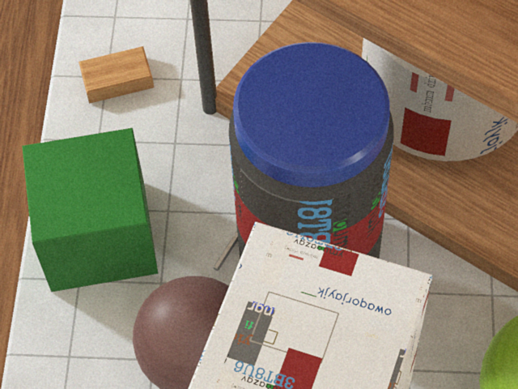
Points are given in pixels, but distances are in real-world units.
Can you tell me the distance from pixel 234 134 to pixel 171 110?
0.159 meters

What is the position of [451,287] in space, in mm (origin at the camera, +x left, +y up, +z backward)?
(-95, -46, -635)

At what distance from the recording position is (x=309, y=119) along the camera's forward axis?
51.9 centimetres

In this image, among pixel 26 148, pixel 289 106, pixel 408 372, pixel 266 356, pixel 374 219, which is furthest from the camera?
pixel 26 148

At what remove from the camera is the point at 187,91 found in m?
0.697

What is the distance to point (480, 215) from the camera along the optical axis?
0.640m

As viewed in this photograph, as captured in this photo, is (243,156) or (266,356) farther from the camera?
(243,156)

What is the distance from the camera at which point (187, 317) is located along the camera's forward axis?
569mm

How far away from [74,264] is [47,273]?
0.014 m

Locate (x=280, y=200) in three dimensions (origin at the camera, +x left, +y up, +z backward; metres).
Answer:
(-0.009, -0.002, -0.527)

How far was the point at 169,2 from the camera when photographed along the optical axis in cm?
72.7

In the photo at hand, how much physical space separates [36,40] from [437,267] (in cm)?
92.9

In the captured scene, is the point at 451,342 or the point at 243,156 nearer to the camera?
the point at 243,156

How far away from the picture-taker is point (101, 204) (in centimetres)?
60.2

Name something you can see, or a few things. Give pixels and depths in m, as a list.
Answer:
- jar [312, 147]: 0.512 m
- cube [89, 210]: 0.600 m

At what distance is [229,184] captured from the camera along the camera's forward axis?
66.7cm

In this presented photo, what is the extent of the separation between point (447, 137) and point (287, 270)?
20.7 centimetres

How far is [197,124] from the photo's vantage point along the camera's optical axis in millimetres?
686
